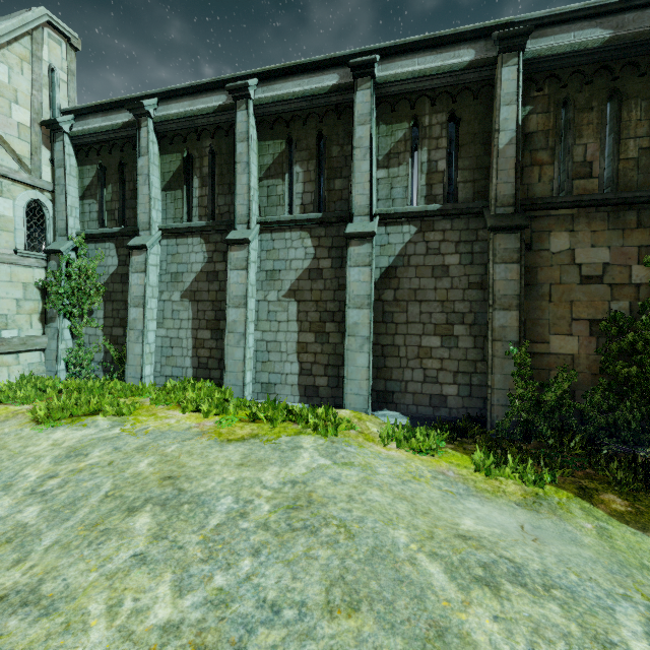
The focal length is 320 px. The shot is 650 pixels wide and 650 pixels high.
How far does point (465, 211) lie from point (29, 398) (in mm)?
12722

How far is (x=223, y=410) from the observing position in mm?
8234

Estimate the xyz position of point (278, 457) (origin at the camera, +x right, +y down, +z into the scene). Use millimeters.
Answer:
(-806, 2313, 5672)

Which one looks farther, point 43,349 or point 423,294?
point 43,349

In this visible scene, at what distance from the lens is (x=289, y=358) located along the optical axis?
982cm

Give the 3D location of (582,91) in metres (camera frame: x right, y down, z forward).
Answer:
(6.34, -5.74, 8.00)

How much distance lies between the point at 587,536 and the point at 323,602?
3.85 metres

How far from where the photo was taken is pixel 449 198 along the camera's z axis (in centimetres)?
1214

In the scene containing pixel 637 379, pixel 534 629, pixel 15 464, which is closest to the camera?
pixel 534 629

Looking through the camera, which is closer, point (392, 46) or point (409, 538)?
point (409, 538)

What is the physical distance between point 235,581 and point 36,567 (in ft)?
7.13

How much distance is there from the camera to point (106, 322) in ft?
38.4

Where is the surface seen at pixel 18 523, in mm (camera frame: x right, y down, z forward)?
(-4019, 2606, 4266)

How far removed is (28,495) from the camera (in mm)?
4891

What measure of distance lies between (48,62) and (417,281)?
15.5 meters

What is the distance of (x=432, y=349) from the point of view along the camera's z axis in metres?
8.78

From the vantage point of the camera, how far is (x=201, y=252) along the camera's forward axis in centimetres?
1082

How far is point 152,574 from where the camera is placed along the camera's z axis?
10.3 feet

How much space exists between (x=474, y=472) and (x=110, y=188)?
14.4m

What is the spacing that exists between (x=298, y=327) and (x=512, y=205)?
21.4ft

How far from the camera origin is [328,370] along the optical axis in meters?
9.49

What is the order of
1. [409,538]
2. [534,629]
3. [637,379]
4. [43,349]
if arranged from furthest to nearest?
[43,349] > [637,379] > [409,538] > [534,629]
